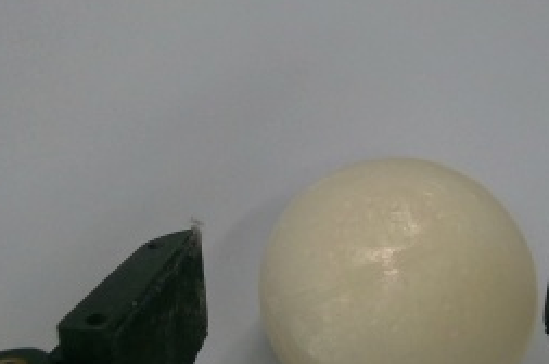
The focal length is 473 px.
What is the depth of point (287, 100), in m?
0.17
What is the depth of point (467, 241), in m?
0.11
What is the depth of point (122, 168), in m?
0.16
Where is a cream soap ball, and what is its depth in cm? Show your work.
Pixel: (398, 293)
Edges: (261, 295), (536, 295)
Apparent span = 536 - 261 = 275 px
Actual span ≈ 6.2 cm
Depth = focal length * actual span / apparent span = 473 * 6.2 / 275 = 10.7 cm
